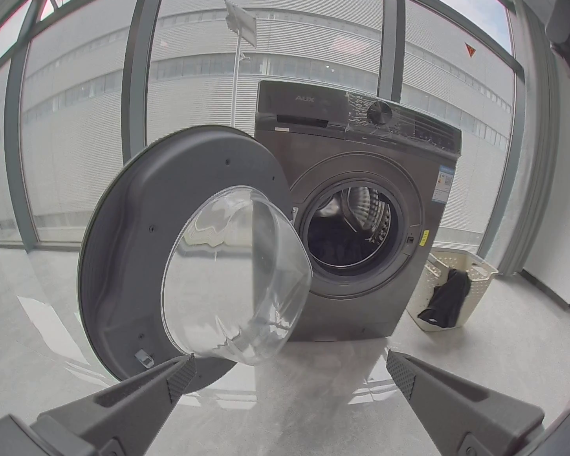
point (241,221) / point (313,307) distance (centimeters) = 48.8
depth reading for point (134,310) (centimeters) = 16.8
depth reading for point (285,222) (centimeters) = 36.1
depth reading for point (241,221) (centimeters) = 28.0
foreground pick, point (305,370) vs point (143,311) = point (143,311)
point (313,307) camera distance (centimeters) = 64.9
